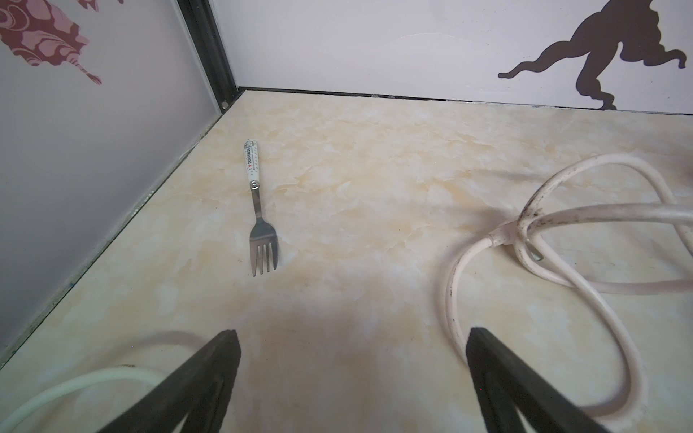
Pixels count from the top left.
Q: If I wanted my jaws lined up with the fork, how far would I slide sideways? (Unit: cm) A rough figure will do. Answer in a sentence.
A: The left/right displacement of the fork relative to the tool tip is 7 centimetres left.
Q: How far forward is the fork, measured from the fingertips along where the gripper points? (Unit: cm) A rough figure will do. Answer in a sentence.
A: The approach-axis offset between the TCP and the fork is 12 centimetres.
